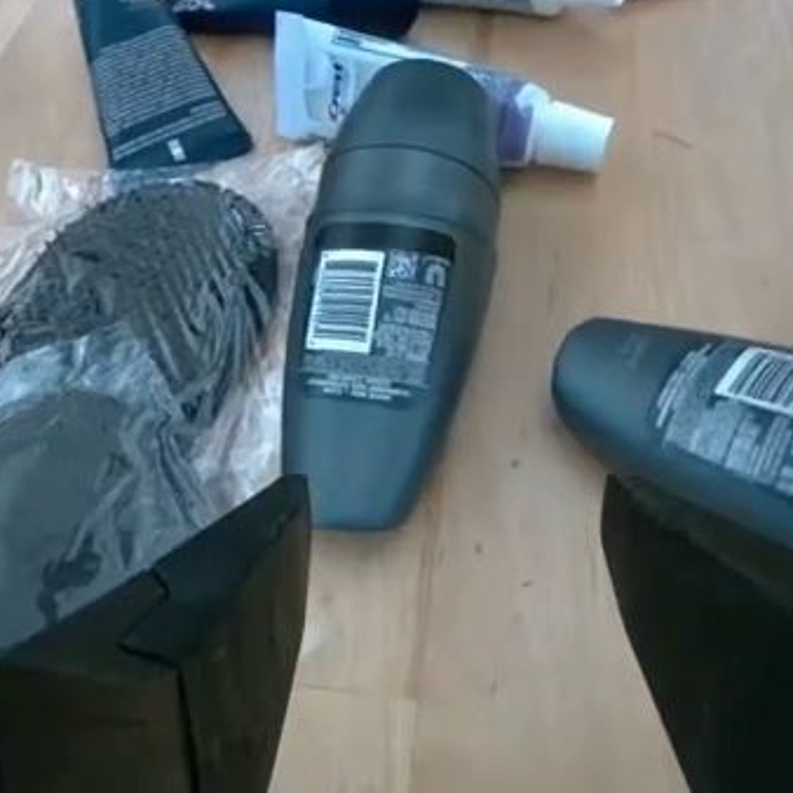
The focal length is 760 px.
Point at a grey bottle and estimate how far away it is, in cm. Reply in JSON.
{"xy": [378, 350], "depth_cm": 16.1}
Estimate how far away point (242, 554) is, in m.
0.078
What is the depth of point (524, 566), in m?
0.162
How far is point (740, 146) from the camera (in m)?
0.216
